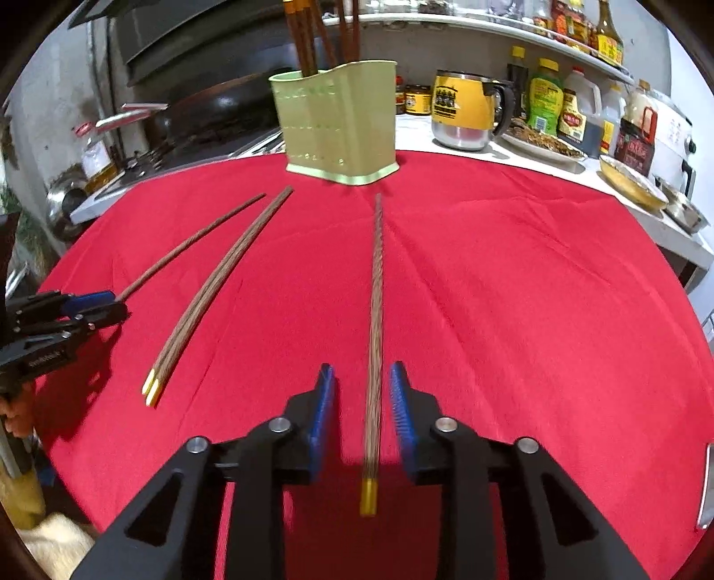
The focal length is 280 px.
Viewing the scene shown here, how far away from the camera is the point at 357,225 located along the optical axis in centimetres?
22.1

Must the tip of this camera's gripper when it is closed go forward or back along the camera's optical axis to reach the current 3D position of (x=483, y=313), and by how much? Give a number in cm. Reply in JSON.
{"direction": "forward", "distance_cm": 2.4}

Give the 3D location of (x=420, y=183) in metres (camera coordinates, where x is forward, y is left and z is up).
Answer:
(0.270, -0.065, 0.130)

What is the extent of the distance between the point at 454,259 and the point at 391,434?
0.419ft

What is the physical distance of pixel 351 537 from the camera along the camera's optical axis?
0.270ft

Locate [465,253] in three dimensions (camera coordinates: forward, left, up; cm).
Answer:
(19.0, -7.7, 3.8)

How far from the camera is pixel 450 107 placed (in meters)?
0.31

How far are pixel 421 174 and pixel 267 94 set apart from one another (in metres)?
0.49

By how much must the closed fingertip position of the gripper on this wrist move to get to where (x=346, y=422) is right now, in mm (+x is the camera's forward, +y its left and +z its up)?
(-11, 8, -18)

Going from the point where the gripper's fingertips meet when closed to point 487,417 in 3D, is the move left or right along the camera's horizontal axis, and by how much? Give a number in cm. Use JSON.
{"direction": "right", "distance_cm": 6.0}

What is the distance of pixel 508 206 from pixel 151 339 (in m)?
0.34

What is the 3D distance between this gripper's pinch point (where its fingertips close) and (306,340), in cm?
4.0

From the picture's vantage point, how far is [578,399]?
0.11 m

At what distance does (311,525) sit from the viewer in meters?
0.09

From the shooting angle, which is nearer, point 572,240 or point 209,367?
point 209,367

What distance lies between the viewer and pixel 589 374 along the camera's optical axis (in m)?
0.12

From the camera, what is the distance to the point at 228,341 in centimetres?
15.2

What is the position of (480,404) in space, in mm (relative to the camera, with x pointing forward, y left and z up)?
(118, -58, -48)

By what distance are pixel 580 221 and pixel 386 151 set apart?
23.5cm

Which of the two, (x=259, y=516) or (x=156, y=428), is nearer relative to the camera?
(x=259, y=516)

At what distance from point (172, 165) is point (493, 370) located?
28.14 inches

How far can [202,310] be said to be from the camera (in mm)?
167

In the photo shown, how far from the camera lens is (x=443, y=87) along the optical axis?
0.30 meters

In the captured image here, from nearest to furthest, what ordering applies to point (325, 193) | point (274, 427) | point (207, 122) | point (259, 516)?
point (259, 516) < point (274, 427) < point (325, 193) < point (207, 122)

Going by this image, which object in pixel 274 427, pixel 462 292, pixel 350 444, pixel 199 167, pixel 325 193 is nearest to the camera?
pixel 274 427

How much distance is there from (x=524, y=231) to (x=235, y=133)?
672 millimetres

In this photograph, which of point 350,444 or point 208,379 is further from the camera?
point 208,379
